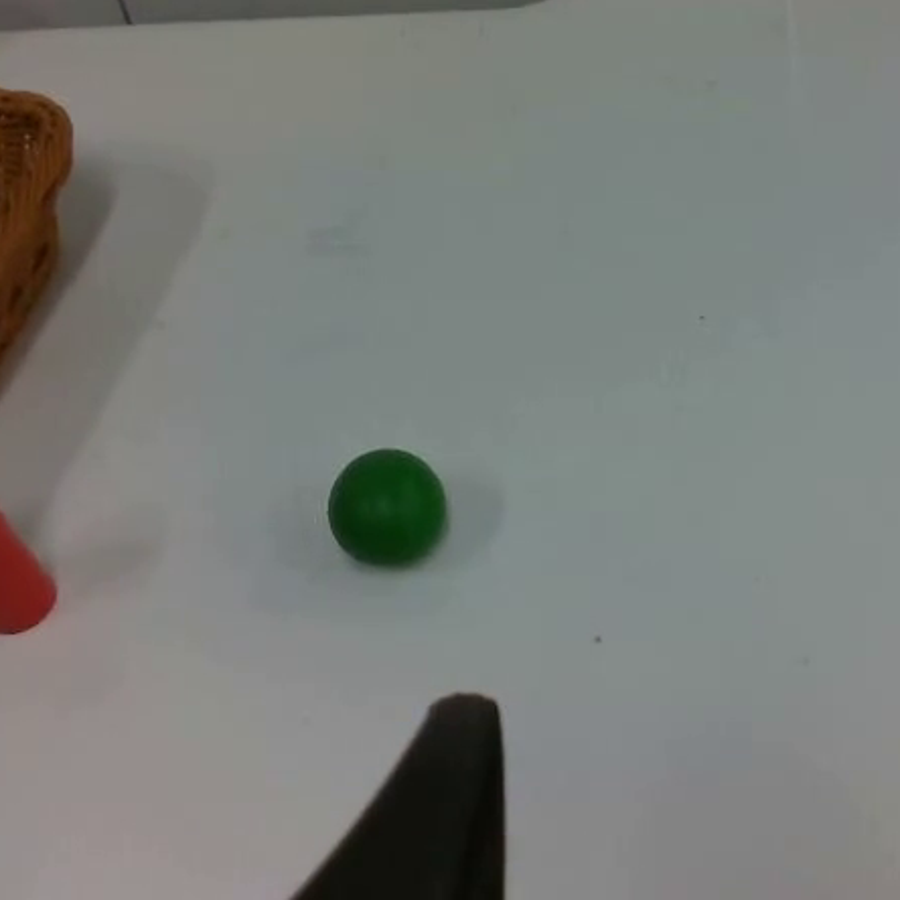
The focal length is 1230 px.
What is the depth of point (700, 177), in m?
0.62
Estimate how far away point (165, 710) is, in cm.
44.4
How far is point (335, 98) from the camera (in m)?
0.69
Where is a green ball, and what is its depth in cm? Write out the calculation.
Location: (388, 513)
Opposite edges: (329, 508), (444, 508)
Apparent size = 444 - 329 = 115 px
Real size ≈ 4.3 cm
Depth = focal length * real size / apparent size = 1230 * 4.3 / 115 = 46.0 cm
